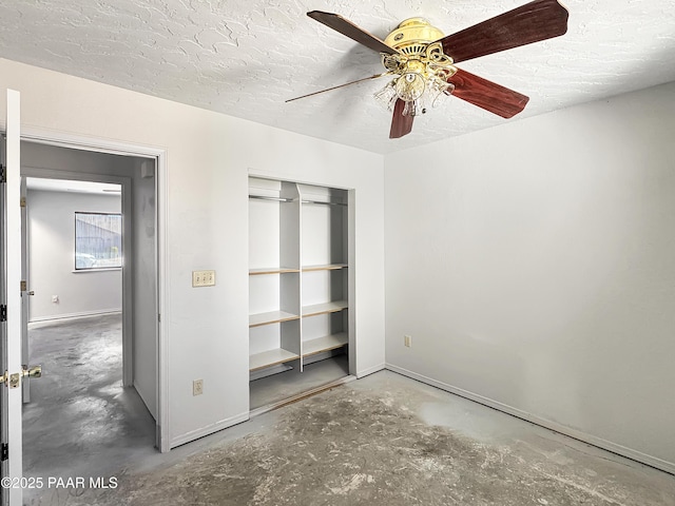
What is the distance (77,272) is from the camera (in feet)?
22.2

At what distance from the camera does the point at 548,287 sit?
264cm

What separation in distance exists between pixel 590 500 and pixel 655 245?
62.2 inches

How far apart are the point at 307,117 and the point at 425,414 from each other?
2606mm

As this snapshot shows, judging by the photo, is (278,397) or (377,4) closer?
(377,4)

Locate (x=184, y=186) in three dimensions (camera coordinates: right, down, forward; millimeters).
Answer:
(-1097, -479, 2439)

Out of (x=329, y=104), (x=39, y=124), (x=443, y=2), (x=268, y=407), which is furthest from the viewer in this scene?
(x=268, y=407)

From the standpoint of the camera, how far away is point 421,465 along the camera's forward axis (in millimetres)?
2193

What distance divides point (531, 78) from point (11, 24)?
8.80 ft

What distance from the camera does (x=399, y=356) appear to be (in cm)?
374

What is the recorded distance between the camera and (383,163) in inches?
151

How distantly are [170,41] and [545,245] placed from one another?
2794 mm

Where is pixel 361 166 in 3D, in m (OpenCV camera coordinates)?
(0.25, -0.92, 3.62)

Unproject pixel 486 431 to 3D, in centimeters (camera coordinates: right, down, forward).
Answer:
(113, 136, 259)

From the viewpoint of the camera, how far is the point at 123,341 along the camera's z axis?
11.3 feet

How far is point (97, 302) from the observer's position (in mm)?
7043

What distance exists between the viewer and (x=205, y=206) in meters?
2.54

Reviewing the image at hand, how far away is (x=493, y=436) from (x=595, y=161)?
211 cm

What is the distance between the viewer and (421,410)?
2.91 m

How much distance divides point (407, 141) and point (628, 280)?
2.06 m

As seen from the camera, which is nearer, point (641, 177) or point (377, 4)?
point (377, 4)

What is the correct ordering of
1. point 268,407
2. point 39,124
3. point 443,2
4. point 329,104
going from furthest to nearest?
point 268,407 → point 329,104 → point 39,124 → point 443,2

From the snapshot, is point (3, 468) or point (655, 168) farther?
point (655, 168)
